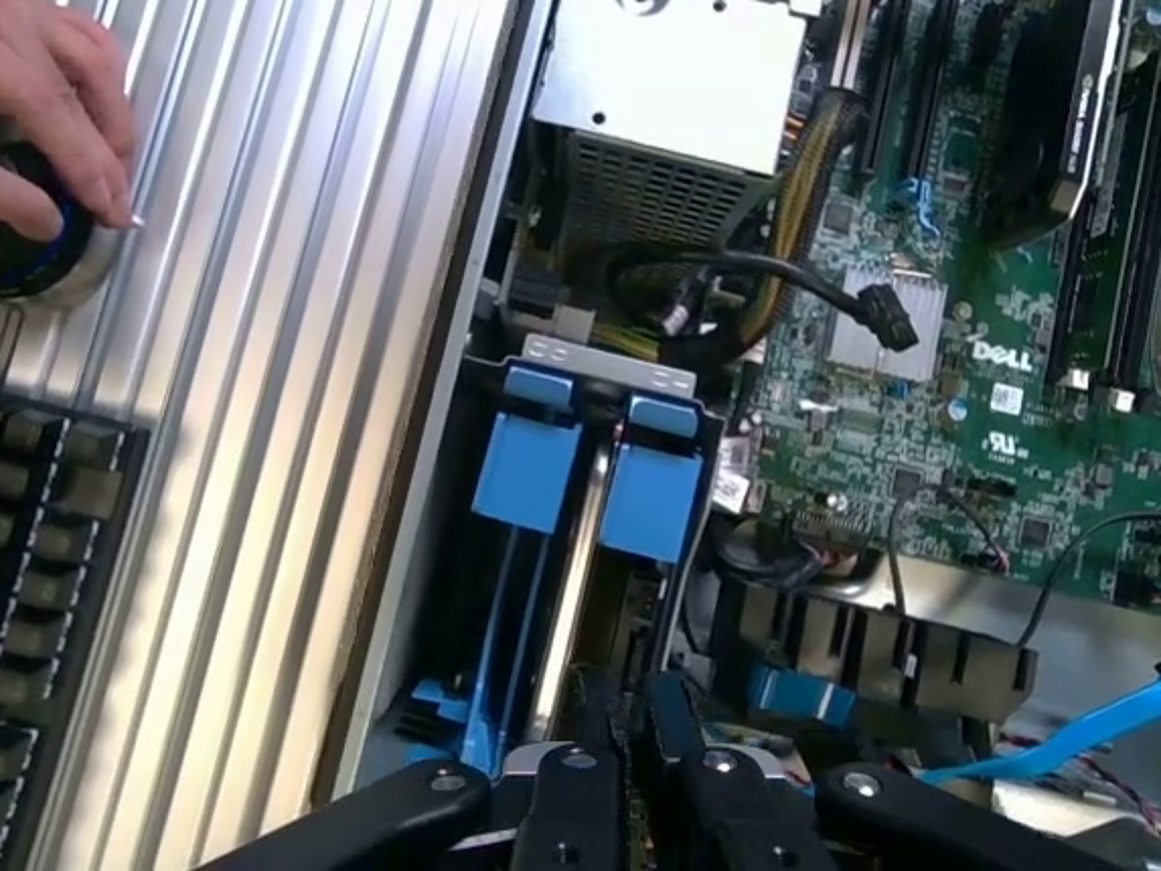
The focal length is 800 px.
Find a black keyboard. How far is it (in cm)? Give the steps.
Pixel: (25, 485)
Edges: (33, 404), (33, 829)
Size in the image = 829 − 404 = 425 px
Actual size ≈ 17.8 cm
Distance = focal length × actual size / size in the image = 800 × 17.8 / 425 = 33.5 cm
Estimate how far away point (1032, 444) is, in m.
0.343
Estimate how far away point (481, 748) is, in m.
0.212
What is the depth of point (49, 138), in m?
0.304
